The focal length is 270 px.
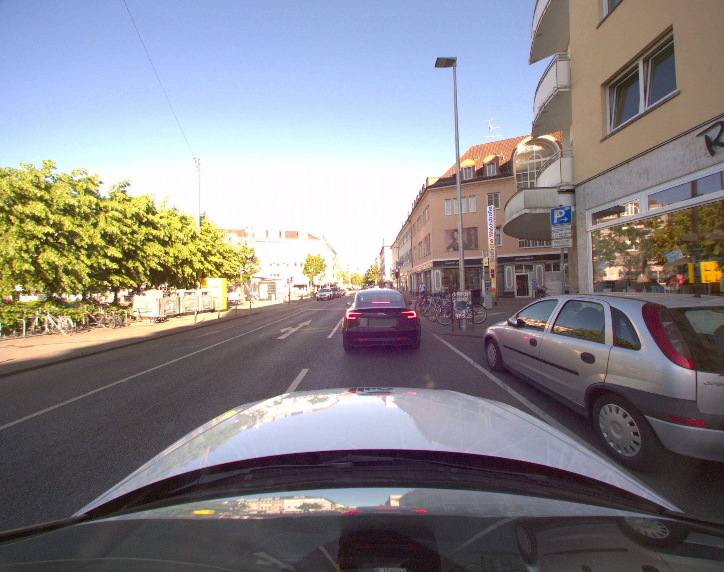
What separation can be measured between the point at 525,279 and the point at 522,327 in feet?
85.9

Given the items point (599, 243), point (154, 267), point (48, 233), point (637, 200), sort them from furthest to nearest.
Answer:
point (154, 267) → point (48, 233) → point (599, 243) → point (637, 200)

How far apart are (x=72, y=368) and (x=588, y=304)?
954 cm

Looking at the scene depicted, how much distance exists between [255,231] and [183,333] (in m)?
74.9

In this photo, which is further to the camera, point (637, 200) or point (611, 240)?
point (611, 240)

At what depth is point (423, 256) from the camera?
32.2m

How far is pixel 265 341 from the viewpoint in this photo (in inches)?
306

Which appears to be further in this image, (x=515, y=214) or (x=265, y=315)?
(x=265, y=315)

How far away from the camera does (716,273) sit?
538 centimetres

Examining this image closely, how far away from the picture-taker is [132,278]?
49.7 feet

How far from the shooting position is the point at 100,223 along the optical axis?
12.0 meters

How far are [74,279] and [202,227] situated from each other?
375 inches

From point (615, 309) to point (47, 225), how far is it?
54.5 ft

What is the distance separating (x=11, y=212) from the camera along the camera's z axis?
9549mm

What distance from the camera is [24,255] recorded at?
9622 millimetres

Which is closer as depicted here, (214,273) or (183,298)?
(183,298)

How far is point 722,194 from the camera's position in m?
5.04

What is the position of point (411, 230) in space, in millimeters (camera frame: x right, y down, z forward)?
(6475, -7887, 39826)

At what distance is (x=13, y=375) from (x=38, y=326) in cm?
671

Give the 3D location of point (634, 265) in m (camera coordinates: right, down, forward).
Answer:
(7.23, -0.50, 7.31)

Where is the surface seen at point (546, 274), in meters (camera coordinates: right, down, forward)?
(15.89, -0.91, 23.95)

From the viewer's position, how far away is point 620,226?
820 cm

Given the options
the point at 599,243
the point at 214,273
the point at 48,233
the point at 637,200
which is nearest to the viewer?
the point at 637,200
